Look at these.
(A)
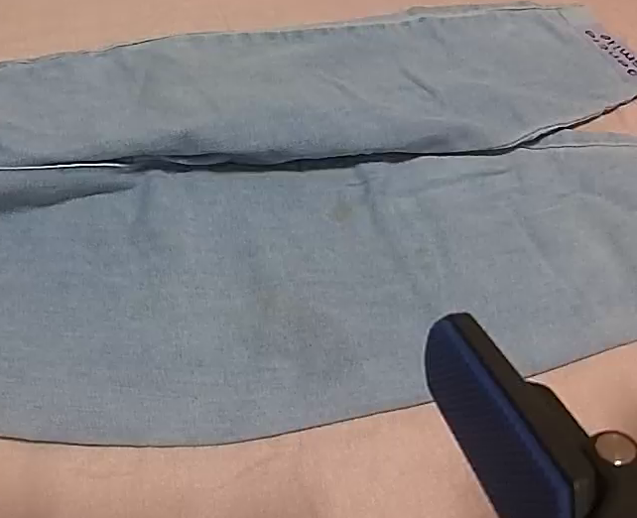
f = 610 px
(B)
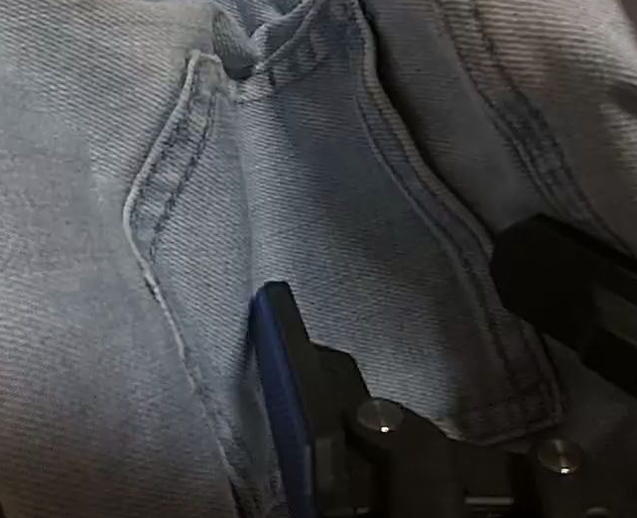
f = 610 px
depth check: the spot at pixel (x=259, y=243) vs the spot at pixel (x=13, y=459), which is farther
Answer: The spot at pixel (x=259, y=243) is the farther one.
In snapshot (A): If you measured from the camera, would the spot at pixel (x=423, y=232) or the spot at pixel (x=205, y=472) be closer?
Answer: That would be the spot at pixel (x=205, y=472).
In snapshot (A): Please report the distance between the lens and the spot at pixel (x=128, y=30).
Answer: The camera is 442mm from the spot at pixel (x=128, y=30).
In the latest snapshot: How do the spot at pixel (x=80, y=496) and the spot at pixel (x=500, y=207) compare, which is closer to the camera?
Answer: The spot at pixel (x=80, y=496) is in front.
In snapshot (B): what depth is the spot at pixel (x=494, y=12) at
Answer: Estimated at 91mm.
